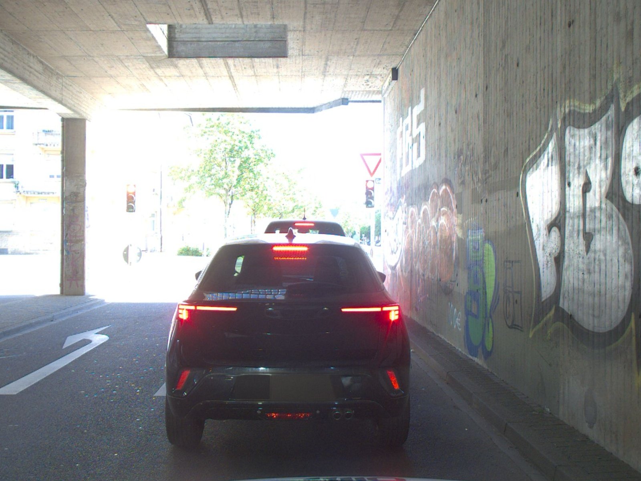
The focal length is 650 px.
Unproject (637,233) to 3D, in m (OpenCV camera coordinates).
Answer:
(2.09, -0.04, 4.26)

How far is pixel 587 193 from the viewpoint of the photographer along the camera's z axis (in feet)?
16.1

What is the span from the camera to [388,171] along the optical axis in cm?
1505

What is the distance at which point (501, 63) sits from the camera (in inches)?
272

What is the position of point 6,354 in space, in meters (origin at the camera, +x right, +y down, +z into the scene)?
(-4.03, 1.39, 8.30)

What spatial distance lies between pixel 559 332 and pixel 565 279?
45cm

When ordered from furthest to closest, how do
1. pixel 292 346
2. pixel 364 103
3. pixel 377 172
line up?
pixel 377 172, pixel 364 103, pixel 292 346

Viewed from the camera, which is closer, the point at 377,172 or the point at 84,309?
the point at 84,309

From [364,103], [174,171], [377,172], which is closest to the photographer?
[364,103]

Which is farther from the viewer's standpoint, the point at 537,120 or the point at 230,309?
the point at 537,120

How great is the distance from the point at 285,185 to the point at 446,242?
5710 cm

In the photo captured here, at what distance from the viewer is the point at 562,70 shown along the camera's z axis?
537 cm

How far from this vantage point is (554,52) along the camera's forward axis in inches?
219

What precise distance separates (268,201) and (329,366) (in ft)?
219

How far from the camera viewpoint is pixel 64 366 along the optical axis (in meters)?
7.62

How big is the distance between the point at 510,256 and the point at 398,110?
303 inches

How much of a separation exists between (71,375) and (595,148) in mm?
5698

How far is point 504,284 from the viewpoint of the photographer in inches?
269

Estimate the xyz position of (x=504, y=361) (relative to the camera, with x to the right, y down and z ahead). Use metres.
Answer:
(1.92, 1.21, 6.78)

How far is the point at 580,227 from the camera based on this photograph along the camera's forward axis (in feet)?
16.5

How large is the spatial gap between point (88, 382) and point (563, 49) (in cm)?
551

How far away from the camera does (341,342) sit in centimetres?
424

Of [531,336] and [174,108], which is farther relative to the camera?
[174,108]
